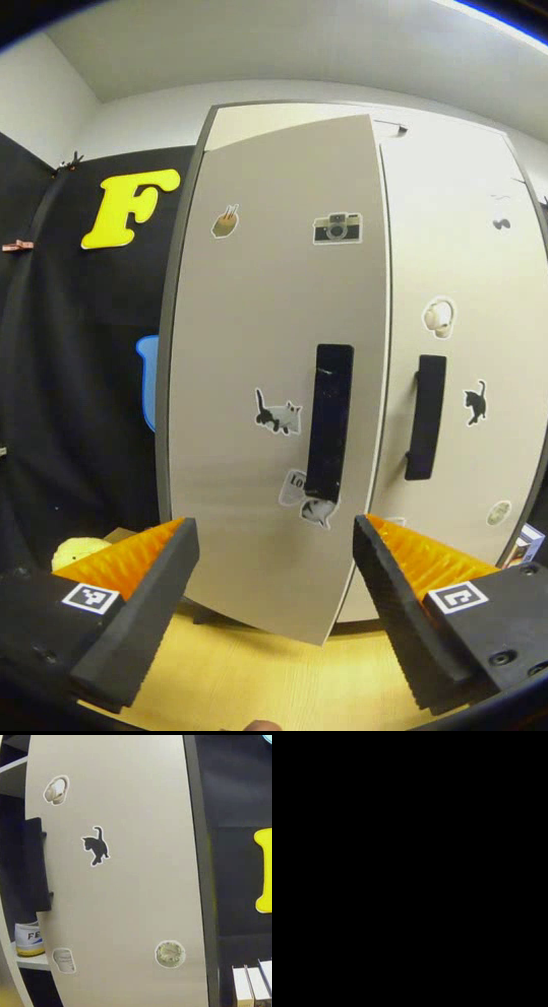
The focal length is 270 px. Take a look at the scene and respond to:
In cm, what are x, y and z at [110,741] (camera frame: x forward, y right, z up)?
(35.6, -4.6, 22.5)

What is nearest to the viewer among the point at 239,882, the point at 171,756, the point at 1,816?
the point at 171,756

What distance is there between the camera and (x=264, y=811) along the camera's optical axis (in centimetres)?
72.3

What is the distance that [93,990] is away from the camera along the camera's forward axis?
383mm

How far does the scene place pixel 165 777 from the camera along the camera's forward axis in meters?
0.344

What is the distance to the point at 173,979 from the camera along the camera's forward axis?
356mm

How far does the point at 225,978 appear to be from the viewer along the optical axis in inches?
29.92

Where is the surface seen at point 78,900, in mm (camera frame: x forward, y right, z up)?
(374, -84, -48)

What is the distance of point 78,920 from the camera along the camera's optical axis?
0.377 meters

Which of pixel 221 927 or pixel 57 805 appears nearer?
pixel 57 805

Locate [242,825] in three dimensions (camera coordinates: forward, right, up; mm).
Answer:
(737, 316, 164)

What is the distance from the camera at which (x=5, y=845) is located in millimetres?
646

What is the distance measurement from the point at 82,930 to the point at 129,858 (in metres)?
0.137

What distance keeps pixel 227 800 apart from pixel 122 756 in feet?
1.623

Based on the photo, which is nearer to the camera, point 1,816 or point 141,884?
point 141,884

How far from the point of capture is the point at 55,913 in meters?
0.385

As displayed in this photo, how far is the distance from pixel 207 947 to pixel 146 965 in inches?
3.78

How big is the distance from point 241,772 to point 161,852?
586 mm

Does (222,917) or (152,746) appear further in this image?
(222,917)

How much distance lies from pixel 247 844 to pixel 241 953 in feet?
1.291

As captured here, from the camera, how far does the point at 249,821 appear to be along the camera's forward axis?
0.732m

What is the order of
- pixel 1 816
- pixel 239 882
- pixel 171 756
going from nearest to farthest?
pixel 171 756 < pixel 1 816 < pixel 239 882

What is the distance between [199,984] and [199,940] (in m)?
0.082
